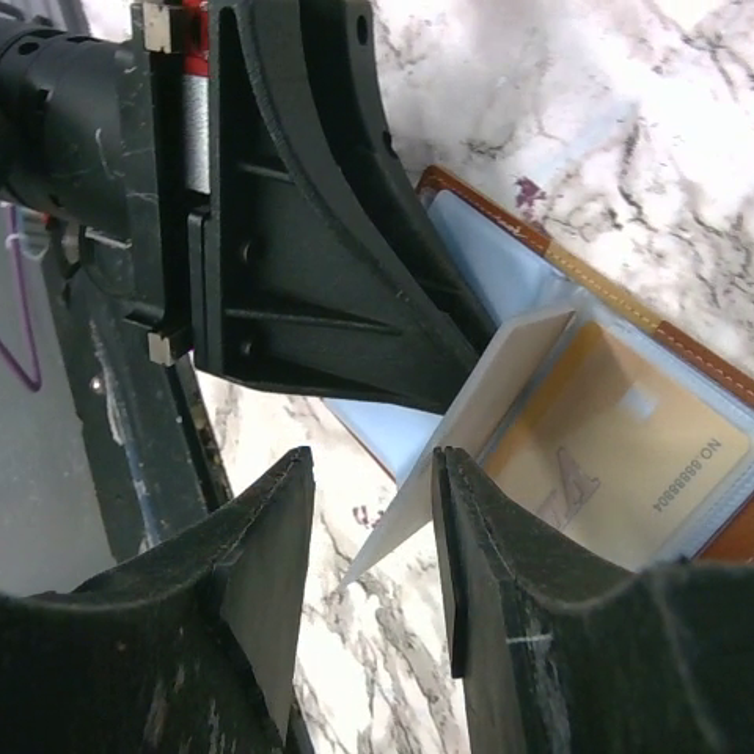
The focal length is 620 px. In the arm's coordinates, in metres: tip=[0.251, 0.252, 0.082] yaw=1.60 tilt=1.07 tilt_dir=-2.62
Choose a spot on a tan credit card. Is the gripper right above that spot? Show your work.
Tan credit card: pixel (613, 451)
Going straight down, the gripper lands at: (513, 442)
Gap right in the picture ~ 0.032 m
Gap up in the picture ~ -0.002 m
Picture right, in the arm's axes = (cos(yaw), sin(yaw)) = (cos(1.60), sin(1.60)) = (-0.029, 1.000)
Picture up, in the arm's axes = (-sin(yaw), cos(yaw)) = (-1.000, -0.029)
Move = gap right * picture right + gap up * picture up = 0.032 * (-0.029, 1.000) + (-0.002) * (-1.000, -0.029) = (0.001, 0.032) m
Target = tip + move = (0.251, 0.252) + (0.001, 0.032) = (0.252, 0.284) m
Distance to move = sqrt(0.001**2 + 0.032**2) = 0.032 m
Lined up (within 0.02 m)? 0.032 >= 0.02, so no
